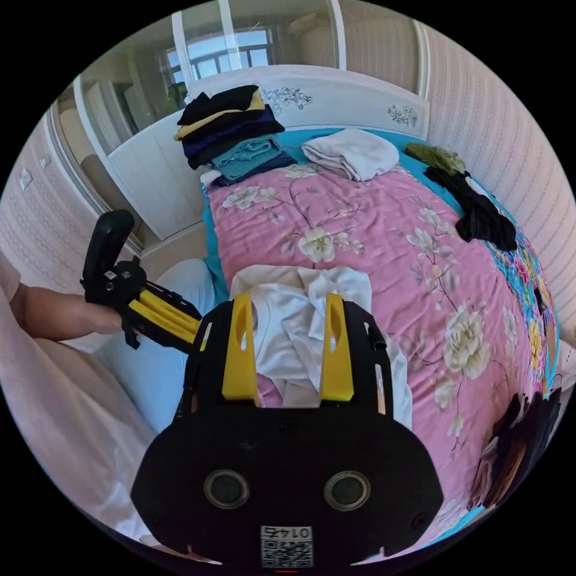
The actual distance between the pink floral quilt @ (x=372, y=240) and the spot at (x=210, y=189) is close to 30.6 inches.
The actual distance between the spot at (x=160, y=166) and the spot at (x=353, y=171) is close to 60.9 inches.
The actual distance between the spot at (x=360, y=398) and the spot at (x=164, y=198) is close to 78.0 inches.
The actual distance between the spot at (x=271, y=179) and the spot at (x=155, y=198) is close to 56.1 inches.
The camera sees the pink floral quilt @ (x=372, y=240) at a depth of 17.6 inches.
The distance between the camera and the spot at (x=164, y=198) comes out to 48.5 inches.
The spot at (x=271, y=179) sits 24.5 inches from the camera.
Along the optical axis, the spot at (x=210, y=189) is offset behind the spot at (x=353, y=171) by 6.0 inches.
